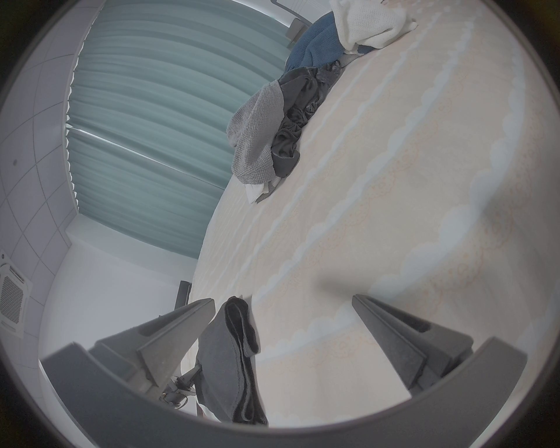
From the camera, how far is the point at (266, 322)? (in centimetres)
16.2 cm
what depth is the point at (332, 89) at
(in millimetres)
222 mm
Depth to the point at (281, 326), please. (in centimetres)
13.8 cm
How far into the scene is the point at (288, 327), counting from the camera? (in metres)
0.131 m
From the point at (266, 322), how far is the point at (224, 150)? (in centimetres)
157.9 cm
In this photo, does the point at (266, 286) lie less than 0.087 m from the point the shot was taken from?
no
